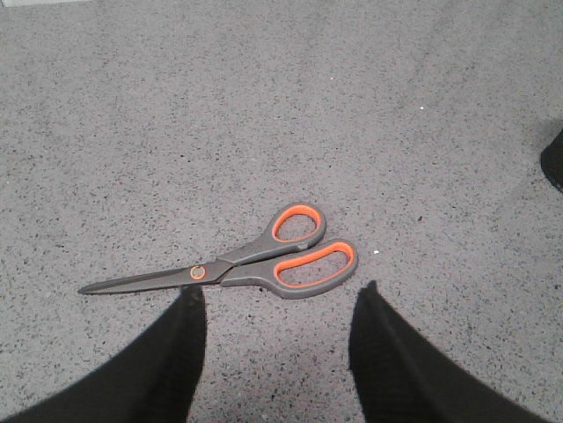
**The point at 201,74: less than 80cm from camera? Answer yes or no.**
Yes.

**I'm trying to tell which is farther from the camera, the point at 458,65 or the point at 2,263.**
The point at 458,65.

**Quick one: depth of the point at 470,402? In cm, please.**
6.8cm.

**Give the depth of the point at 56,248 relative to the camera. In cm, please.**
32.4cm.

**Answer this for the image: the point at 282,12 closer to the camera than the point at 316,362? Answer yes or no.**
No.

